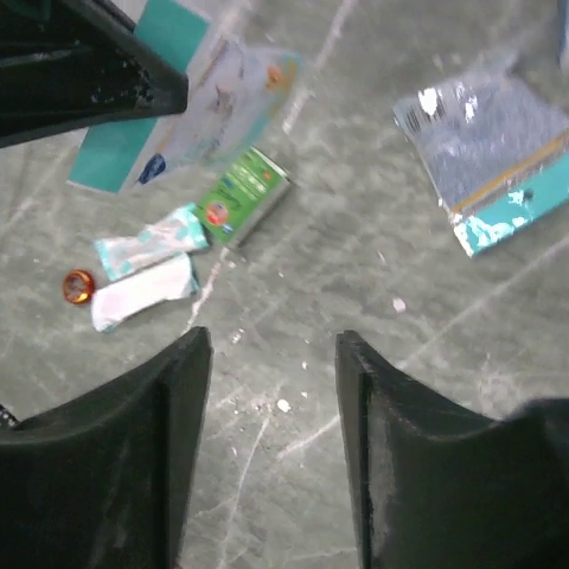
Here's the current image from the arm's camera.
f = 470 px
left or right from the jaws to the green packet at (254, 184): left
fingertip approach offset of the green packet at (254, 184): 144 mm
